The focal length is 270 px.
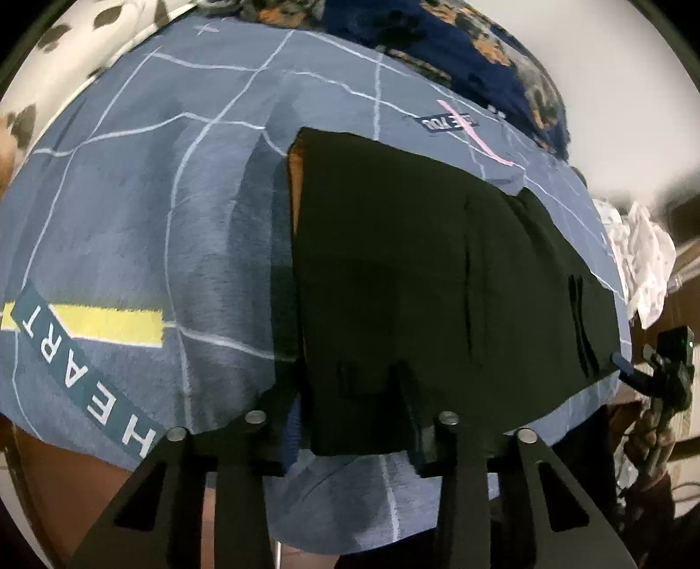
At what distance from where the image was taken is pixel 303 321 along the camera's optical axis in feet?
0.365

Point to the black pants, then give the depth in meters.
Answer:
(416, 272), 0.135 meters

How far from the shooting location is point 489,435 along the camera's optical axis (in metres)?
0.067

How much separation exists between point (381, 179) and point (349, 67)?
22.1 centimetres

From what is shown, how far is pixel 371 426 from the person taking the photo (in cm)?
10.5

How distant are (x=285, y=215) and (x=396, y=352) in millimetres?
91

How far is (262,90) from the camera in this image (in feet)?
0.538

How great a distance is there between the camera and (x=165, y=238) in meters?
0.107

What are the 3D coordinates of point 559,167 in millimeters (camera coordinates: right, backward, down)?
(510, -454, -315)

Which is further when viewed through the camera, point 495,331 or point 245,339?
point 495,331

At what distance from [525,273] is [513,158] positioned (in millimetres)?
245

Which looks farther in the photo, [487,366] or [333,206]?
[487,366]

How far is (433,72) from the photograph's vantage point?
11.45 inches

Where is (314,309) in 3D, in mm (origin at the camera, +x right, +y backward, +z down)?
(-16, -114, 6)

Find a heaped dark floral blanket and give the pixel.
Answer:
(460, 53)

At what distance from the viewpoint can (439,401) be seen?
0.087 meters

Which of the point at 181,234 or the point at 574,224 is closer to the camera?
the point at 181,234

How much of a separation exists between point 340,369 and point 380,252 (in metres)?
0.058

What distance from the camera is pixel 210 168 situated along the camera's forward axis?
11.0 centimetres
